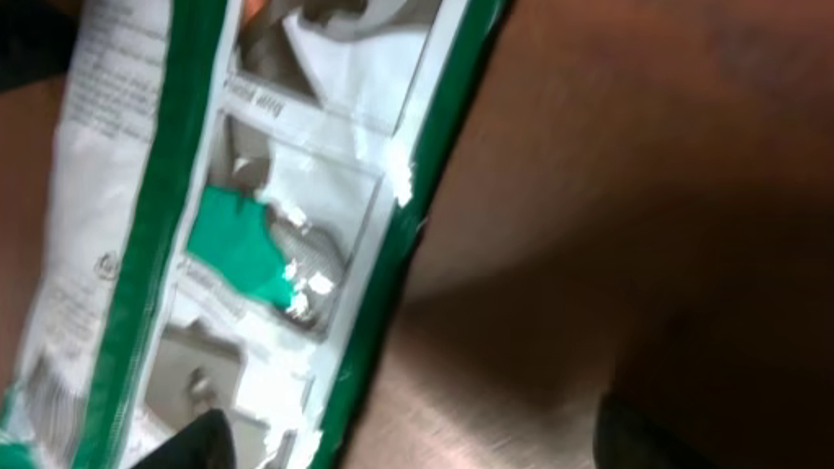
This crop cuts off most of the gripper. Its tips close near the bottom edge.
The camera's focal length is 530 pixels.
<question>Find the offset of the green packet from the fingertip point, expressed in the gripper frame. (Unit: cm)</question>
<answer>2.8 cm left / 5.8 cm up / 4.8 cm forward.</answer>
